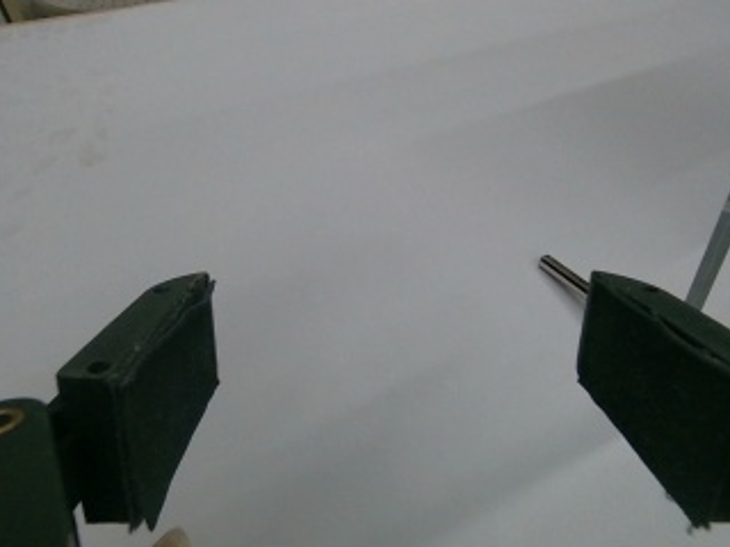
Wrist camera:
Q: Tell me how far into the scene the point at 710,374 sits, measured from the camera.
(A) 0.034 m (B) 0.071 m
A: (B)
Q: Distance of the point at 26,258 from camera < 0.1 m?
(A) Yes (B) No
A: (B)
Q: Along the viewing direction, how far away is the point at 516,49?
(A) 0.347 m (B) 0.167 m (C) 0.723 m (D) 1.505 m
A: (A)
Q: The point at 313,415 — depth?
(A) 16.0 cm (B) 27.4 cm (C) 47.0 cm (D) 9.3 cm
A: (A)
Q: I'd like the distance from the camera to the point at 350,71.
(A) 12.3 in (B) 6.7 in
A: (A)
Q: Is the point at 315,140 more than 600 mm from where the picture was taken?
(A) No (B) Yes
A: (A)
